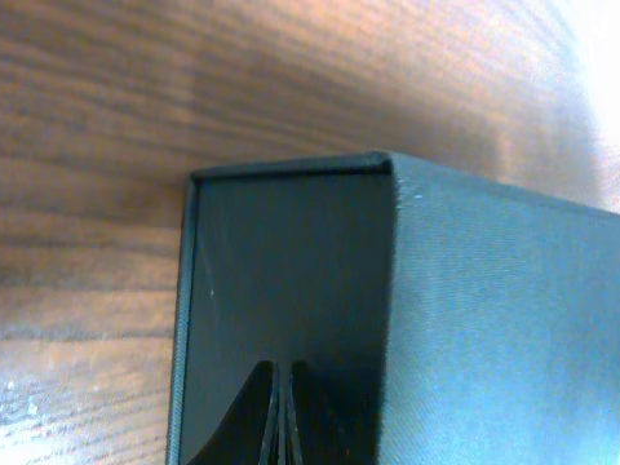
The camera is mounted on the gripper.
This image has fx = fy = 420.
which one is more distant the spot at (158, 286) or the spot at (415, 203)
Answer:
the spot at (158, 286)
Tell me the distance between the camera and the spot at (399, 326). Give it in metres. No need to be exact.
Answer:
0.08 m
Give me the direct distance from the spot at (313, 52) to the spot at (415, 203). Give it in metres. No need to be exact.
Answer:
0.11 m
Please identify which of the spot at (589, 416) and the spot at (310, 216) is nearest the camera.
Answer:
the spot at (310, 216)
